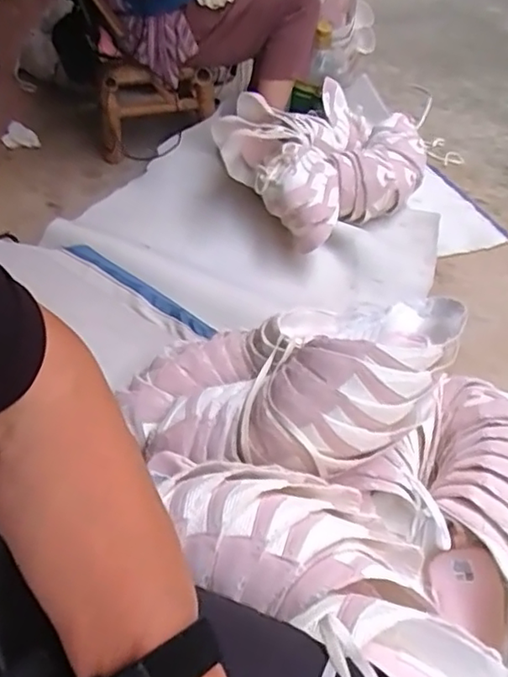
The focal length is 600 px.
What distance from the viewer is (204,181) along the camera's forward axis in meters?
1.468

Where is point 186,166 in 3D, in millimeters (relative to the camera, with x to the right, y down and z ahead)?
(-167, -430, 1464)

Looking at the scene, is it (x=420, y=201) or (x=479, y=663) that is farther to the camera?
(x=420, y=201)

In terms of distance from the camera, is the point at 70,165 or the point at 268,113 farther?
the point at 70,165

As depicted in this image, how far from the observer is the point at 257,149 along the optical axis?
1266 millimetres

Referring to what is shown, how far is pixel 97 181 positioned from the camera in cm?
142.9

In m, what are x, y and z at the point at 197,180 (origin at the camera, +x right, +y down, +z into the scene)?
(-0.139, -0.395, 1.462)

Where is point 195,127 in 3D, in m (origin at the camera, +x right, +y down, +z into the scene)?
(-0.148, -0.534, 1.476)

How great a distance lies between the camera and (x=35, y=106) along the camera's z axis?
1.669m

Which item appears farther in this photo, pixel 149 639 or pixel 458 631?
pixel 458 631

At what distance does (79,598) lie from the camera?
0.270m

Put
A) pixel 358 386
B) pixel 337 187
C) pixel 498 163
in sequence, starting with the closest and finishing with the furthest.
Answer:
pixel 358 386 → pixel 337 187 → pixel 498 163

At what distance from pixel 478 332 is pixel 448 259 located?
0.209 metres

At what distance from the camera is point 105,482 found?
0.276m

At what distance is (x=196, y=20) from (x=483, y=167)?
0.857 meters

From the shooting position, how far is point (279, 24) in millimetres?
1353

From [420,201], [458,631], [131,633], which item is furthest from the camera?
[420,201]

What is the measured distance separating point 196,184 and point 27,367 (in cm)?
127.0

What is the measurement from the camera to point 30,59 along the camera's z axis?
1.779m

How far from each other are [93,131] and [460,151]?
1026 millimetres

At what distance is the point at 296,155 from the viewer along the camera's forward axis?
1.217m

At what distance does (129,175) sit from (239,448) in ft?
3.197

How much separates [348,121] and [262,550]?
1.164 metres
